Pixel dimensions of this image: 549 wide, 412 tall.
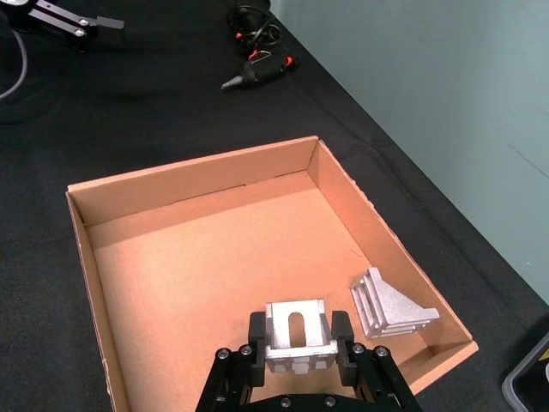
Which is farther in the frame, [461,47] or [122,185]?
[461,47]

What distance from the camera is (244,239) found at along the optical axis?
0.268 m

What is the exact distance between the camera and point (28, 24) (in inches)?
9.37

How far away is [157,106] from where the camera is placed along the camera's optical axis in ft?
1.121

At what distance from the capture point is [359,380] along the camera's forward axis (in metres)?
0.131

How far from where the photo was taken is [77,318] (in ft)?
0.684

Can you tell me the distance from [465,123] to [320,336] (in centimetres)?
57.0

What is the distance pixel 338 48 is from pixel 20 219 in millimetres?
773

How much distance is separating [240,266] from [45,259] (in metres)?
0.133

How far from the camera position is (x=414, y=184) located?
348 mm

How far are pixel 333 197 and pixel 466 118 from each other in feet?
1.380

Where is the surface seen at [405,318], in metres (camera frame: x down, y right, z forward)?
(0.072, 0.085, 0.216)

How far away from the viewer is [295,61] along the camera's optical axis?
43.2cm

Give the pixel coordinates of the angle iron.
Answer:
(295, 334)

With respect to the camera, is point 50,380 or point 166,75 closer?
point 50,380

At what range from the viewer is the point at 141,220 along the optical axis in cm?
25.8

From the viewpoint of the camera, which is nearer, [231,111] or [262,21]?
[231,111]

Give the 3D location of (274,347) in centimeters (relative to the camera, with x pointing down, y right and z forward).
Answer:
(6.2, 0.0, 14.8)
